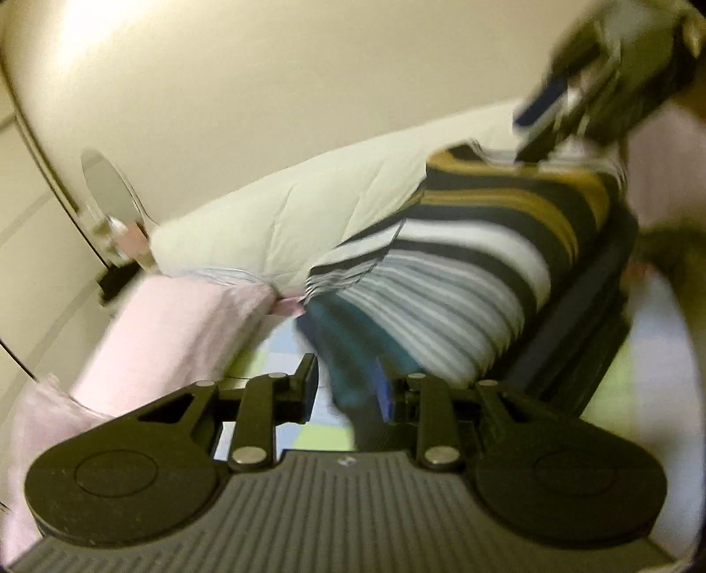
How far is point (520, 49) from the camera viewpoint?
1.357ft

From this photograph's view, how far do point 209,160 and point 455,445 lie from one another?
1.008 meters

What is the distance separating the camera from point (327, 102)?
64.3 cm

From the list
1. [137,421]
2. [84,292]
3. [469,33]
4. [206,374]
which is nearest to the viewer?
[137,421]

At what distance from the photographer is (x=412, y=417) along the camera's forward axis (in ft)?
0.313

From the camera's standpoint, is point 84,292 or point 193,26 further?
point 84,292

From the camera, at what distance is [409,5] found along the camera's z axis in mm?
434

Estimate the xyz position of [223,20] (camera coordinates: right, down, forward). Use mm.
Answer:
(-304, -639, 557)

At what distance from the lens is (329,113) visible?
65.9 centimetres

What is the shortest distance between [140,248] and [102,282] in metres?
0.371

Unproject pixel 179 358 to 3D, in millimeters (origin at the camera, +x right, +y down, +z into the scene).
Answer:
(-332, 143, 572)

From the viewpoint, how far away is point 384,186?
0.545m

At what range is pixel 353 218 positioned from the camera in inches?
23.20

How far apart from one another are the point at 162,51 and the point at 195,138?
31.2cm

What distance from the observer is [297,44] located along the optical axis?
1.856ft

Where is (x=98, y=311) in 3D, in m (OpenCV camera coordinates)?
(-1.429, 0.150, 1.470)

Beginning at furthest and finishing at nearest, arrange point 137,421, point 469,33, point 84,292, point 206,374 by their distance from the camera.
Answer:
point 84,292
point 206,374
point 469,33
point 137,421

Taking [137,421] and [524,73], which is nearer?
[137,421]

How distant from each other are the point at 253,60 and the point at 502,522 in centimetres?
85.2

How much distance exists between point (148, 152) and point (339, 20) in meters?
0.816

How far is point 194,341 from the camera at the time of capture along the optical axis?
1.974ft

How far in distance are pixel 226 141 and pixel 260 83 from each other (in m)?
0.213

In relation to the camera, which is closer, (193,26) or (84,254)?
(193,26)
